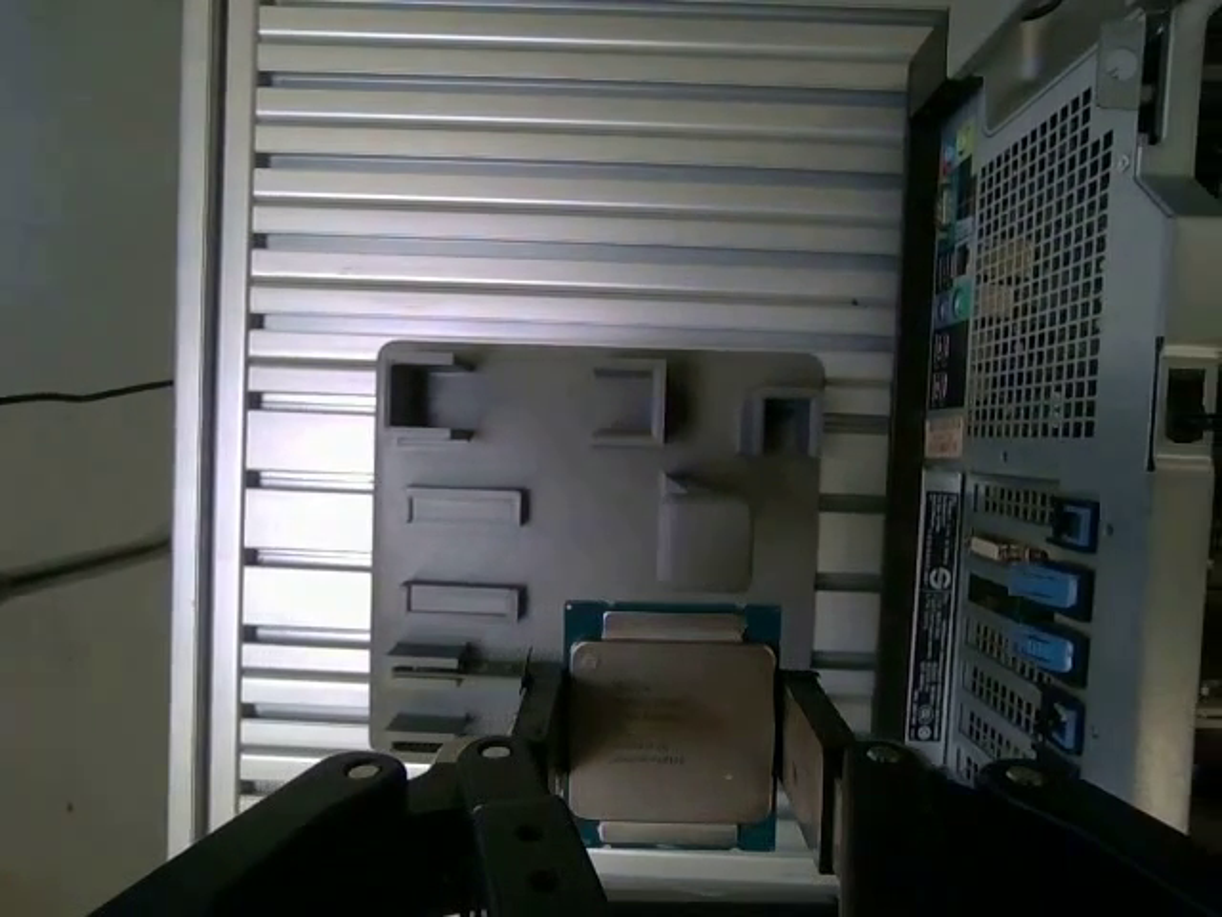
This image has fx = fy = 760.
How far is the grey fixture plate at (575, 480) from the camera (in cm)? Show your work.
Actual size ≈ 21.8 cm
Edge pixels: (375, 545), (818, 558)
Size in pixels = sqrt((818 - 375)^2 + (558 - 545)^2) = 443 px
Distance from the camera = focal length * actual size / size in pixels = 760 * 21.8 / 443 = 37.4 cm
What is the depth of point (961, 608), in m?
0.35
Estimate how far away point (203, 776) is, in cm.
38.6
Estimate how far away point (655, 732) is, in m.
0.16
